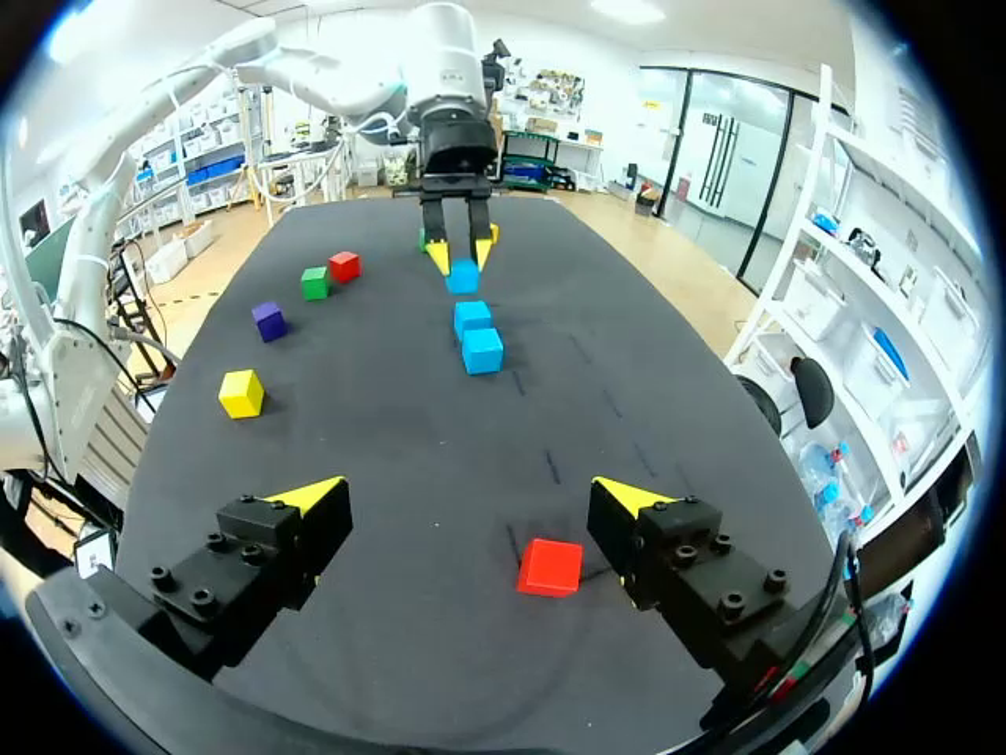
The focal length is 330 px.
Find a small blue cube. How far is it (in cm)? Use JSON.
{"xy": [480, 346], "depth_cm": 29.1}
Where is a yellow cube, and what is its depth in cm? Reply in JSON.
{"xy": [242, 394], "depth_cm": 22.1}
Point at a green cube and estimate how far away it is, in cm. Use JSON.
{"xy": [316, 282], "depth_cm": 35.8}
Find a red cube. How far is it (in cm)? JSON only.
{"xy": [550, 567], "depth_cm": 15.9}
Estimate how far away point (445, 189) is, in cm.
31.7
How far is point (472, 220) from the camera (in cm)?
34.3
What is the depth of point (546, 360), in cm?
33.0
